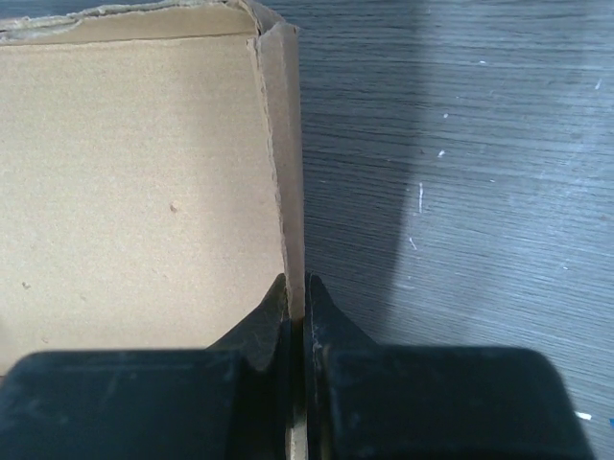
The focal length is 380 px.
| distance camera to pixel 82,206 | 15.3cm. |
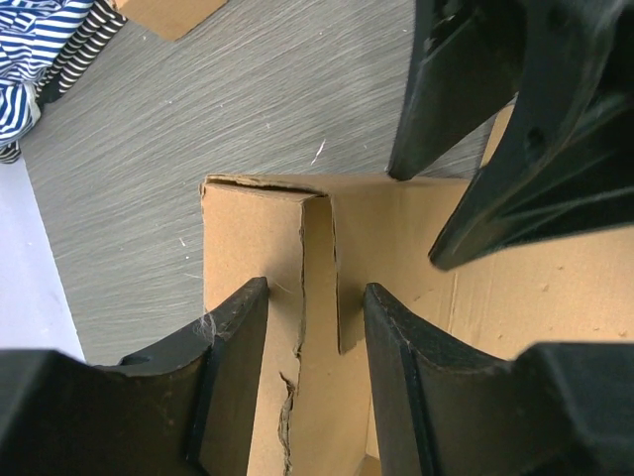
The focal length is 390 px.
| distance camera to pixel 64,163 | 48.4cm. |
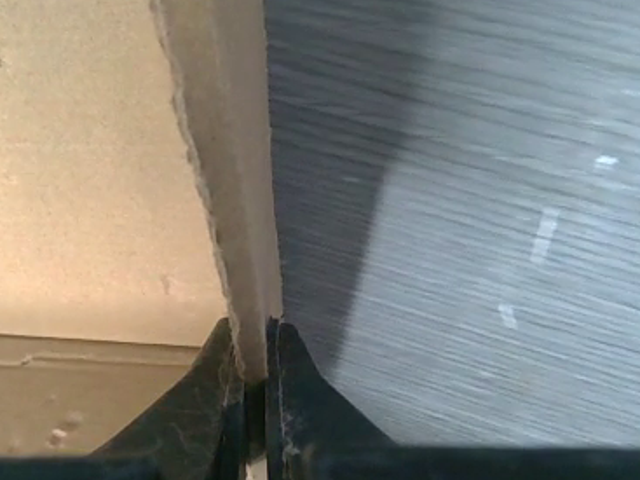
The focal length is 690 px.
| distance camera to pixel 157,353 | 21.4cm. |
